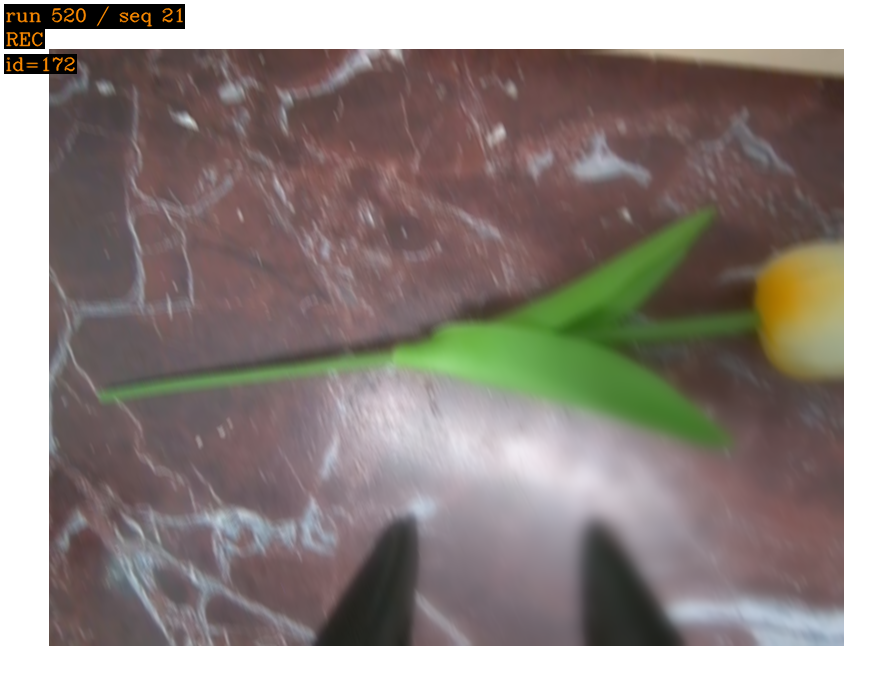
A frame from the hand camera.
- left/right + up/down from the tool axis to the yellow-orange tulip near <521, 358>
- Right by 0.8 centimetres / up by 0.3 centimetres.
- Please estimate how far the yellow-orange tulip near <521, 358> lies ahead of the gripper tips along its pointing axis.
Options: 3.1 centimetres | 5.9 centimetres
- 5.9 centimetres
